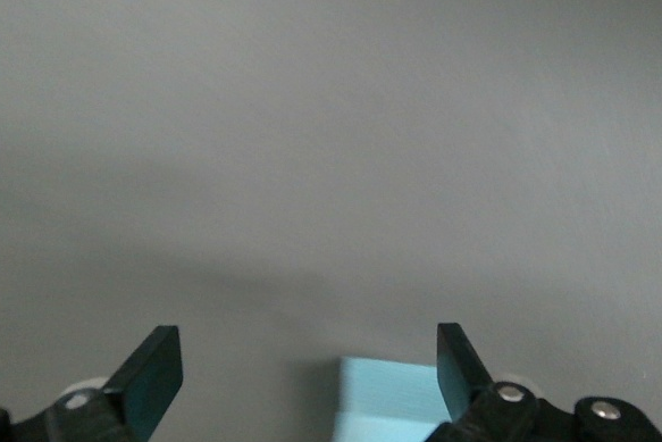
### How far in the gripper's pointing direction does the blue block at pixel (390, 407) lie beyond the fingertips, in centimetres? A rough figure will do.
7cm.

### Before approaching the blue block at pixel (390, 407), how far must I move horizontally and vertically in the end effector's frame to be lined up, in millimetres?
Right: 38mm and down: 64mm.

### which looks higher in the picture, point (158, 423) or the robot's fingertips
The robot's fingertips.

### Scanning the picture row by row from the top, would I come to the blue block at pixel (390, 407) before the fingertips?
No.

